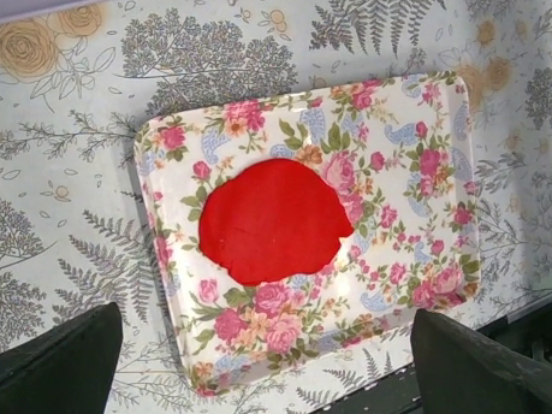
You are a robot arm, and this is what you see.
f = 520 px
Prompt: Are the gripper fingertips closer than 8 inches to the board @ (x=409, y=167)?
Response: no

Prompt: Are the gripper fingertips closer than 5 inches to the dough @ (x=274, y=220)?
Response: no

